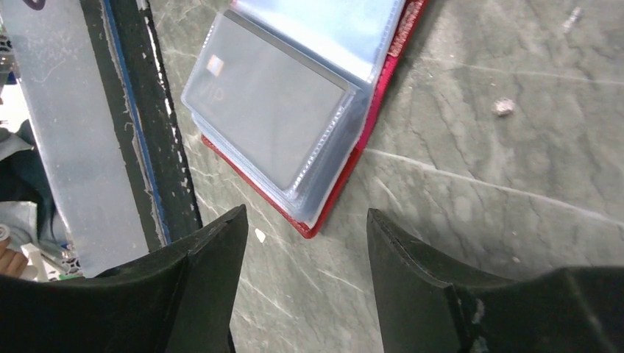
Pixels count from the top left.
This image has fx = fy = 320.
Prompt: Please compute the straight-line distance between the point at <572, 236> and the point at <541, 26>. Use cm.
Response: 6.9

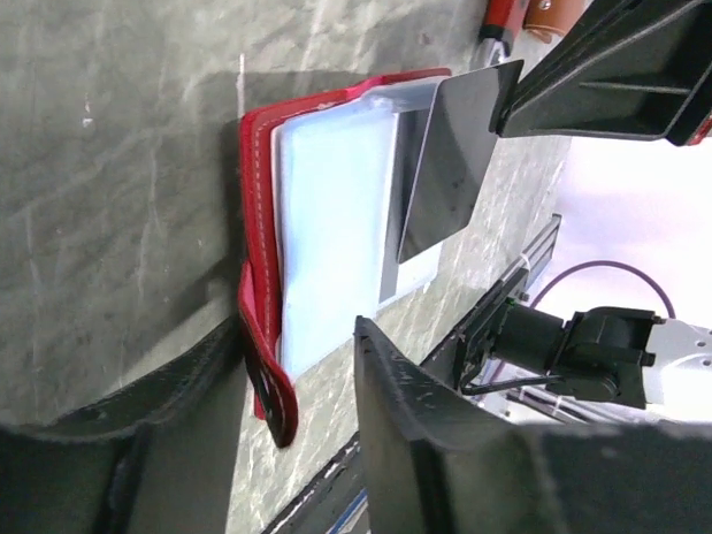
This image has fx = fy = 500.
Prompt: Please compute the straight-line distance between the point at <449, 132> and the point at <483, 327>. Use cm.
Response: 32.1

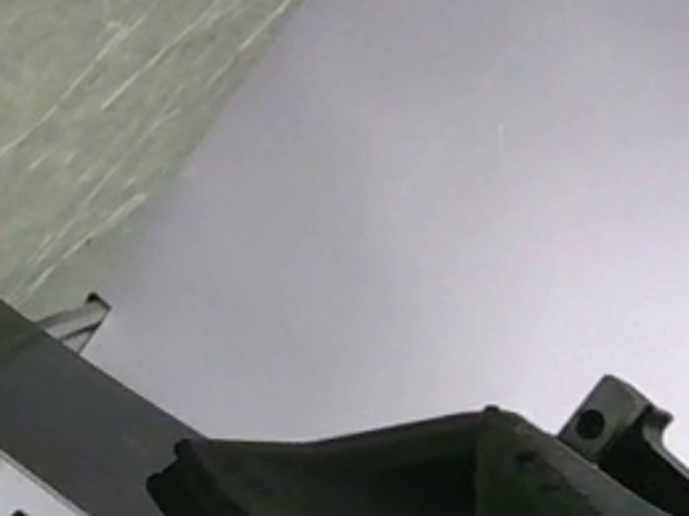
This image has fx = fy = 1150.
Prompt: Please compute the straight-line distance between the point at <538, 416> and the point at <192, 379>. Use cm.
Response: 21.9

